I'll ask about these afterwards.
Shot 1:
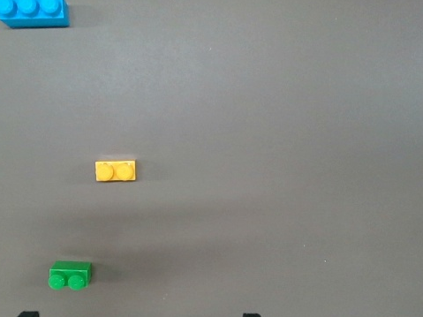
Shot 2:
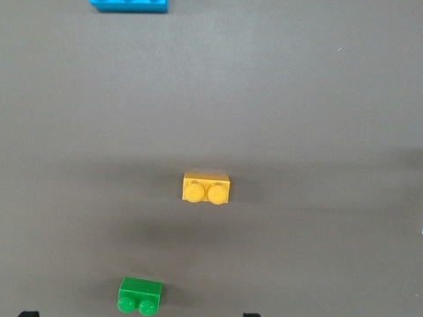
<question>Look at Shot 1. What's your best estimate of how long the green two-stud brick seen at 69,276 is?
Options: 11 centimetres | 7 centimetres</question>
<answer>7 centimetres</answer>
